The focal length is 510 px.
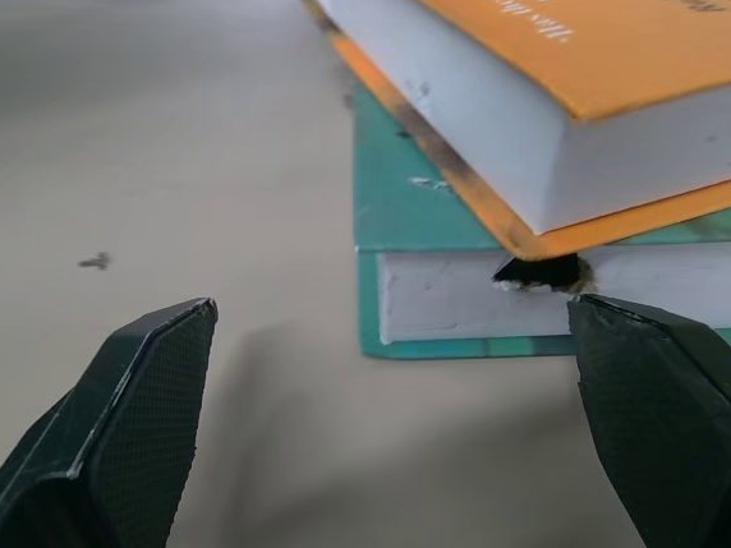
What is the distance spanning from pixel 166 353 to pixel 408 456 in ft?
0.154

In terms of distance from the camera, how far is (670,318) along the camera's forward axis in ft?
0.258

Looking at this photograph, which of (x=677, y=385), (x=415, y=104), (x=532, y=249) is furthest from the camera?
(x=415, y=104)

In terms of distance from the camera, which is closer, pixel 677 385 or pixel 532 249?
pixel 677 385

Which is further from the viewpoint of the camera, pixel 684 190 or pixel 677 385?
pixel 684 190

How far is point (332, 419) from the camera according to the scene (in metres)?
0.099

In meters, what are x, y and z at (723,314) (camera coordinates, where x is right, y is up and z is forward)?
(0.078, -0.009, 0.112)

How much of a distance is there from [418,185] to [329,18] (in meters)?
0.107

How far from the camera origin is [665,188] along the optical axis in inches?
3.71

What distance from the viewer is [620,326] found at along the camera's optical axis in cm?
8.3

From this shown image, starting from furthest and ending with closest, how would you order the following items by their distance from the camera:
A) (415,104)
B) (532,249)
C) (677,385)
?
(415,104)
(532,249)
(677,385)

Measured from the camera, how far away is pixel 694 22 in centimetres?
10.3

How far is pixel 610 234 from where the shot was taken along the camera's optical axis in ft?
0.309

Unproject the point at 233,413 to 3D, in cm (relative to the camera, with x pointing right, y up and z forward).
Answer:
(-2.7, -2.8, 10.0)

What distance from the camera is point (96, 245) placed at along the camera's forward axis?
5.31 inches

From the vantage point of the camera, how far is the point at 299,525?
85 millimetres

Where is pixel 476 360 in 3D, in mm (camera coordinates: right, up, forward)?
(23, -18, 108)

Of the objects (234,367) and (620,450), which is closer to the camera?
(620,450)

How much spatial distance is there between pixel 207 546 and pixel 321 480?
21mm

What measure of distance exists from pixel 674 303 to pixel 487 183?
0.049m

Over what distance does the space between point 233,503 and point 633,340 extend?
2.83 inches

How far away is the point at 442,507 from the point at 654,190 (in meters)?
0.069

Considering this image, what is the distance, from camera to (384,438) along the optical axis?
9.6 centimetres
